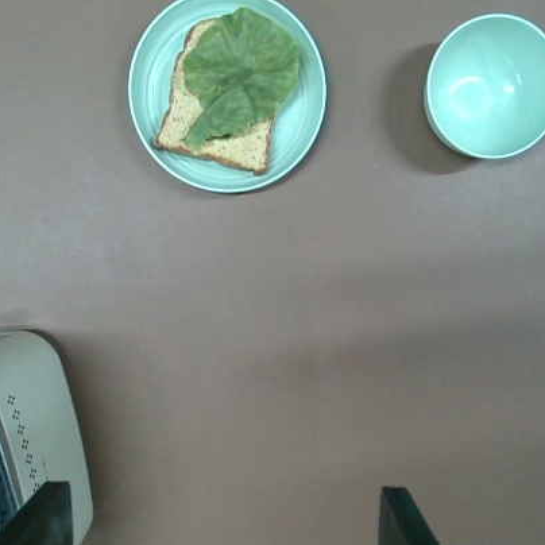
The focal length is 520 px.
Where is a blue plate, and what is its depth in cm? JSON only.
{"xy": [296, 128], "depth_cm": 54.1}
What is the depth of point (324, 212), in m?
0.56
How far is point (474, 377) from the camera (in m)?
0.59
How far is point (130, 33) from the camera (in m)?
0.54
